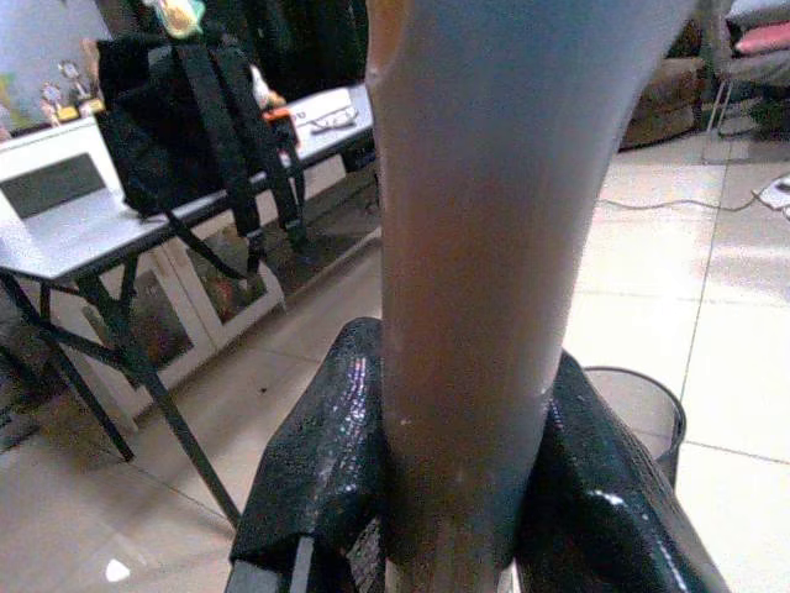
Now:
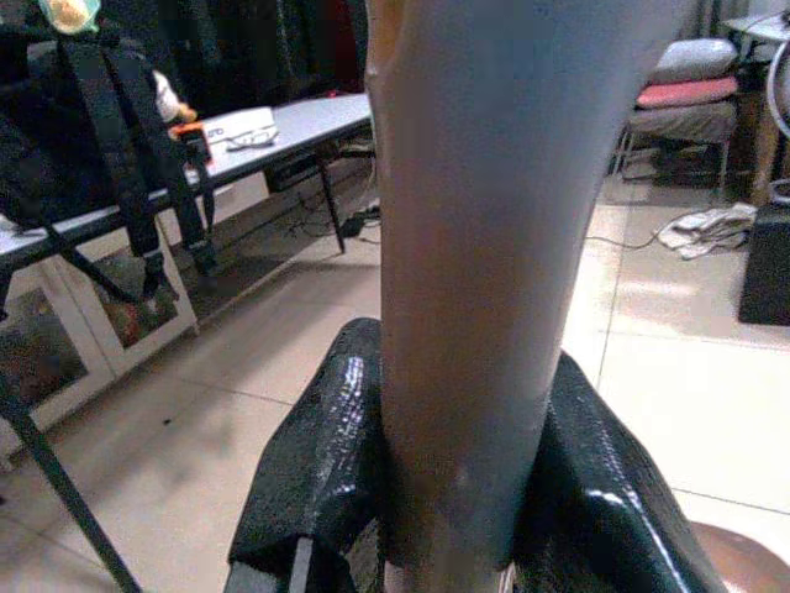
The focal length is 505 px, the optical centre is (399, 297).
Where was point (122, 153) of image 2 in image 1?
[227, 142]
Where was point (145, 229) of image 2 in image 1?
[247, 210]
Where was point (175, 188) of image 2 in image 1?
[272, 171]
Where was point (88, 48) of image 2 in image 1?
[196, 49]
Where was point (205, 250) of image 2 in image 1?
[298, 228]
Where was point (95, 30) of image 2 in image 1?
[201, 31]
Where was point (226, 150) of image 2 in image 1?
[311, 132]
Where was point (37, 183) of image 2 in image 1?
[155, 174]
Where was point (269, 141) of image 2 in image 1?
[350, 121]
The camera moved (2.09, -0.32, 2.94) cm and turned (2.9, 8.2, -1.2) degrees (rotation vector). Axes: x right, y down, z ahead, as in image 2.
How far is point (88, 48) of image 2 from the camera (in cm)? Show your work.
In image 1: (196, 49)
Lens distortion: small
Without the rotation = (196, 49) rotated by (-2.9, -8.2, 1.2) degrees = (118, 59)
Disparity in x = 118 − 88 = 30 px
Pixels from centre = 118 − 399 = -281 px
Depth = (focal length × move right − pixels from centre × move ahead) / disparity = (505 × 2.09 − (-281) × 2.94) / 30 = (1055.45 − (-826.14)) / 30 = 1881.59 / 30 = 62.7 cm
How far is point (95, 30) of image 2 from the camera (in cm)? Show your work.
In image 1: (201, 31)
Lens distortion: small
Without the rotation = (201, 31) rotated by (-2.9, -8.2, 1.2) degrees = (124, 41)
Disparity in x = 124 − 95 = 29 px
Pixels from centre = 124 − 399 = -275 px
Depth = (focal length × move right − pixels from centre × move ahead) / disparity = (505 × 2.09 − (-275) × 2.94) / 29 = (1055.45 − (-808.5)) / 29 = 1863.95 / 29 = 64.3 cm
